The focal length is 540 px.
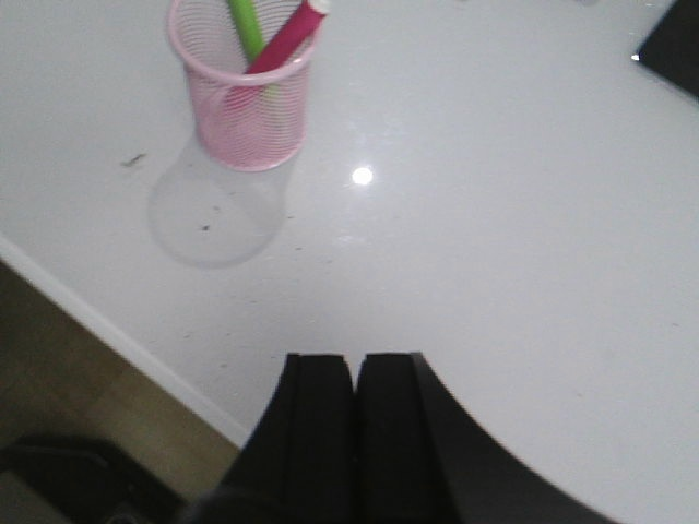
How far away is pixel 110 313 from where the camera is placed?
0.34m

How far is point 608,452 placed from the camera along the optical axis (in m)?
0.34

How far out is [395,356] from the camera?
4.48 inches

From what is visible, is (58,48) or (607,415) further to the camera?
(58,48)

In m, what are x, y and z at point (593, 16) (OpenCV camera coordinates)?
(0.230, -0.216, 0.504)

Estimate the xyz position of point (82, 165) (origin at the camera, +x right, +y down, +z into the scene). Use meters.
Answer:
(-0.186, -0.059, 0.382)

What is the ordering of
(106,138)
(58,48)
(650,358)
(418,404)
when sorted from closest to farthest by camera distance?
(418,404)
(650,358)
(106,138)
(58,48)

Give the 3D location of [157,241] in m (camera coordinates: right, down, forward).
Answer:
(-0.127, -0.005, 0.365)

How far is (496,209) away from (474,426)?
0.34m

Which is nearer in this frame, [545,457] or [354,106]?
[545,457]

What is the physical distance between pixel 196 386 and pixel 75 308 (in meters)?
0.09

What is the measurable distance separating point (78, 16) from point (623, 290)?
469 millimetres

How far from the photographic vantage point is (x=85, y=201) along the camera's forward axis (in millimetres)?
372

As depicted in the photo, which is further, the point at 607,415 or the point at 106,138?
the point at 106,138

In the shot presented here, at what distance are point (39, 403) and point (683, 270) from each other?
103.6cm

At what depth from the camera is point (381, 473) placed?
0.08 meters

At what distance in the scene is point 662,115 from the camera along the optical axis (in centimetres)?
46.3

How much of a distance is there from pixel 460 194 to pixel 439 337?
0.11 meters

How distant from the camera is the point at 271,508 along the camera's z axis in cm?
7.4

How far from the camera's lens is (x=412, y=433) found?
0.09m

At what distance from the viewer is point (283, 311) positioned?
35.5cm

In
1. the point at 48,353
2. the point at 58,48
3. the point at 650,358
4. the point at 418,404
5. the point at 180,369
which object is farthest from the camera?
the point at 48,353

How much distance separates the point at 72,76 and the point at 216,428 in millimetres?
286
